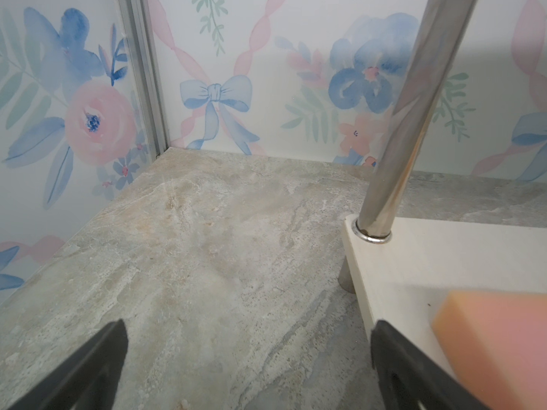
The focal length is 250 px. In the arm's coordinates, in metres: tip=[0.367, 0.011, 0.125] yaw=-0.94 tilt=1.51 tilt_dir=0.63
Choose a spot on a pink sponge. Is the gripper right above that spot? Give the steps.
Pink sponge: pixel (519, 352)
Where the gripper would land: below the image
Offset right in the image ≈ 0.114 m
Offset up in the image ≈ 0.002 m
Image right, in the arm's axes = (cos(yaw), sin(yaw)) = (cos(-0.94), sin(-0.94)) = (0.590, -0.808)
Image up, in the arm's axes = (-sin(yaw), cos(yaw)) = (0.808, 0.590)
Move = offset right * image right + offset up * image up = 0.114 * (0.590, -0.808) + 0.002 * (0.808, 0.590) = (0.069, -0.091) m
New position = tip + move = (0.367, 0.011) + (0.069, -0.091) = (0.436, -0.080) m
Distance to move = sqrt(0.069^2 + (-0.091)^2) = 0.114 m
Lined up (within 0.02 m)? 0.114 >= 0.02, so no
